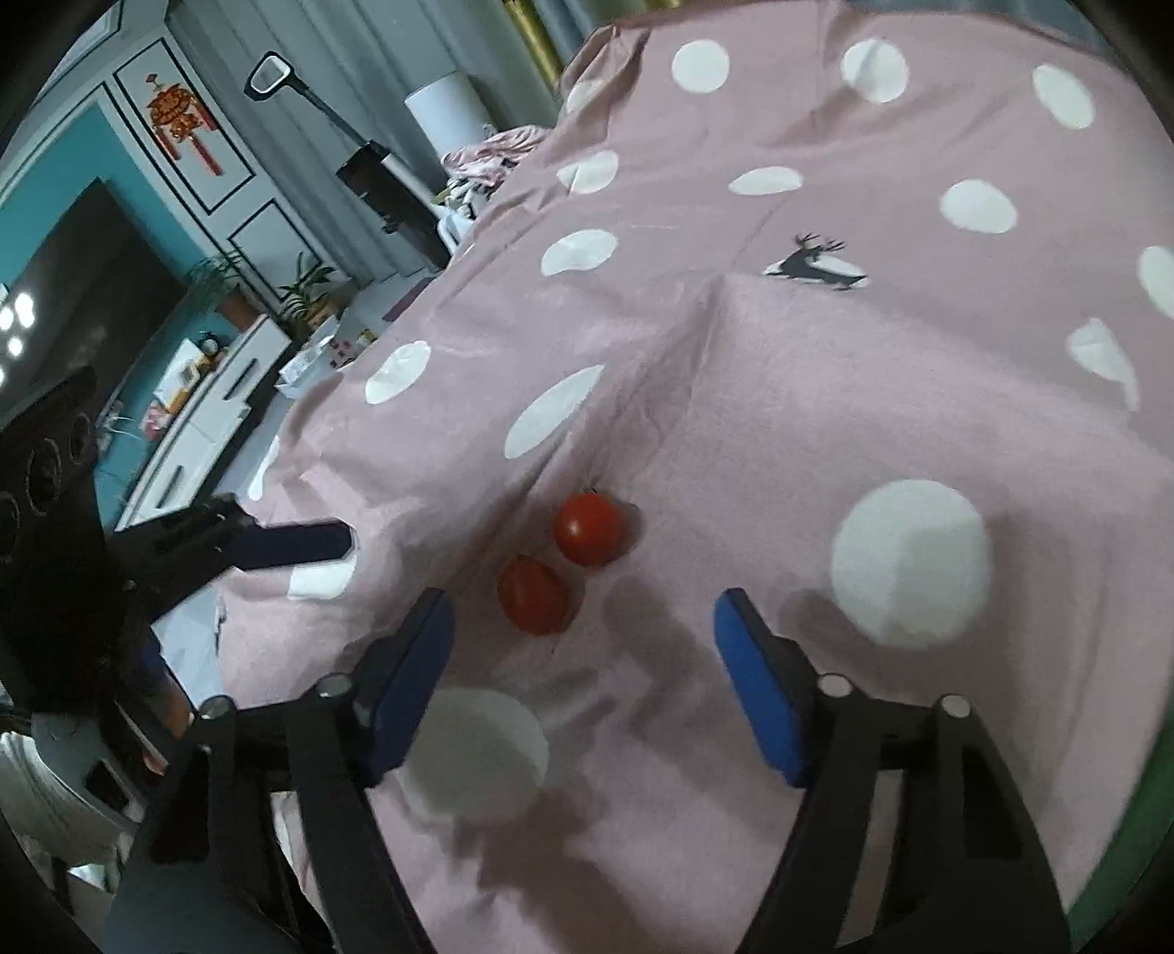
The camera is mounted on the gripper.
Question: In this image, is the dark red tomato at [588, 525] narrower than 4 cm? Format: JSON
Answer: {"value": true}

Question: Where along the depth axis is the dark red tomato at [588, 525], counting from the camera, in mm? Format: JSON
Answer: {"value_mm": 180}

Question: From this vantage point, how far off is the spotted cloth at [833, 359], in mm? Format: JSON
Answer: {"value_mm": 183}

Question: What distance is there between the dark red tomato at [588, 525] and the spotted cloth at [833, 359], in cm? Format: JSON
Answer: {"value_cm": 13.7}

